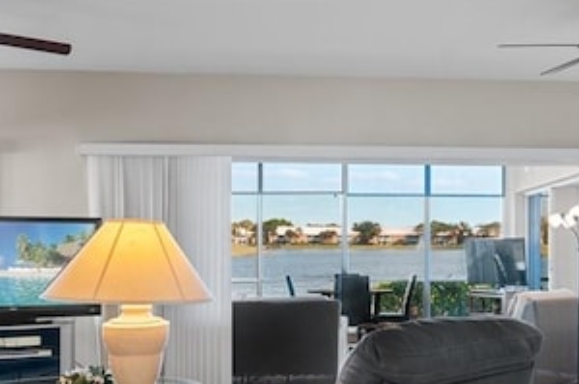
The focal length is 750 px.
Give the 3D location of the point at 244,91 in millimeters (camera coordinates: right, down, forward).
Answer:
(-360, -840, 6540)

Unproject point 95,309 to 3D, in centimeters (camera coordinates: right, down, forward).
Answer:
(-142, 89, 590)

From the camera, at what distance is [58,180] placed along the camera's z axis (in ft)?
21.6

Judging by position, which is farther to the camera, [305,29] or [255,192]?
[255,192]

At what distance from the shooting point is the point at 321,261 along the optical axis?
10.8m

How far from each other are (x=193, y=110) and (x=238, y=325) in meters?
1.92

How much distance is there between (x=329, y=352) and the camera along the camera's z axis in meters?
6.89

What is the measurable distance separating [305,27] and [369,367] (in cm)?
296

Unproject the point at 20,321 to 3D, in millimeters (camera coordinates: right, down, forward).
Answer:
(-1952, 965, 5935)

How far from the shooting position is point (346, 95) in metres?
6.51

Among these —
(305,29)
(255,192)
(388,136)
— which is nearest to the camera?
(305,29)

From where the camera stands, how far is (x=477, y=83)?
6.45 meters

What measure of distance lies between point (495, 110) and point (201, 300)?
4269mm

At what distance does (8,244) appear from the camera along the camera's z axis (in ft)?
19.5

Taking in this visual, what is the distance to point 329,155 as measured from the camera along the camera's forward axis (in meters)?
6.46

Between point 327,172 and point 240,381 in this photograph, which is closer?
point 240,381

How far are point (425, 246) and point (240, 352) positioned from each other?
489cm

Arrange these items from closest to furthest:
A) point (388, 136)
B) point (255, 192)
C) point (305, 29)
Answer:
point (305, 29)
point (388, 136)
point (255, 192)

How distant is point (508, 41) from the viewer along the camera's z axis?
517 cm

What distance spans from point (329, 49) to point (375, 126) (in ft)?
3.57

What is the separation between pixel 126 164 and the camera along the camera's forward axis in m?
6.51

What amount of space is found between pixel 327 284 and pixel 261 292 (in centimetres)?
91

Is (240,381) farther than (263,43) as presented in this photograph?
Yes
